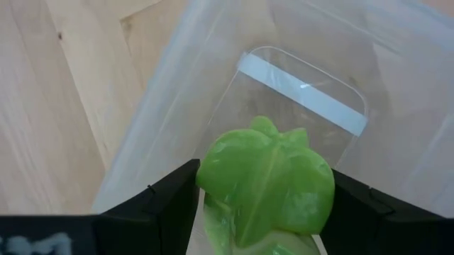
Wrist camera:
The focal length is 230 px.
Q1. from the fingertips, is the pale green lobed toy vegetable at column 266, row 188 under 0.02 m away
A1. No

